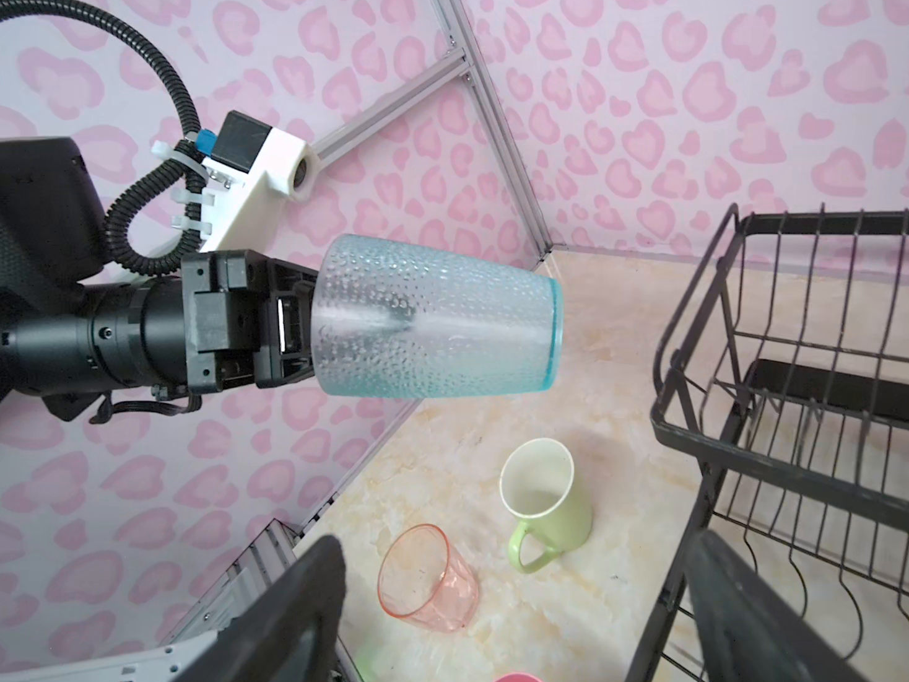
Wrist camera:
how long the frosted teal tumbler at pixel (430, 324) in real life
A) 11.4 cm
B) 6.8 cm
A
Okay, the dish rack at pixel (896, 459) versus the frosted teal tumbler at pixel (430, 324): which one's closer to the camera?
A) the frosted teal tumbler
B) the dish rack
A
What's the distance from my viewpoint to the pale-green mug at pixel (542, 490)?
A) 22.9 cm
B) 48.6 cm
B
